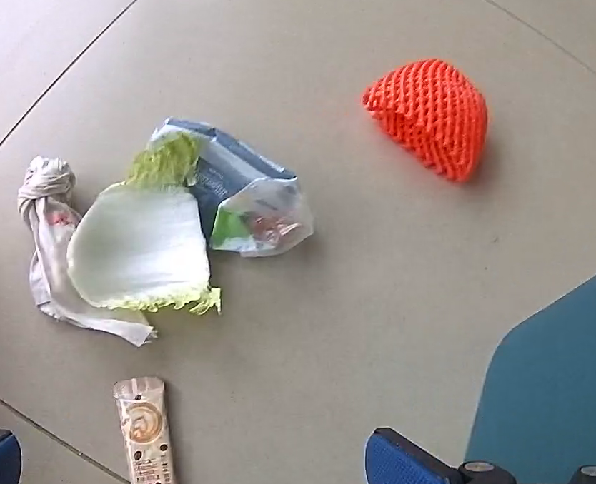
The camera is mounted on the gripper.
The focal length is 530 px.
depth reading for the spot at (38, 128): 0.357m
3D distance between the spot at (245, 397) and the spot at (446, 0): 0.459m
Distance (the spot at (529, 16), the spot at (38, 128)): 0.543m
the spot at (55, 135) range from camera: 0.357m
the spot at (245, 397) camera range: 0.310m
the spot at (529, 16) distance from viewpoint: 0.553m
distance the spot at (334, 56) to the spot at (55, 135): 0.240m
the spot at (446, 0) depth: 0.522m
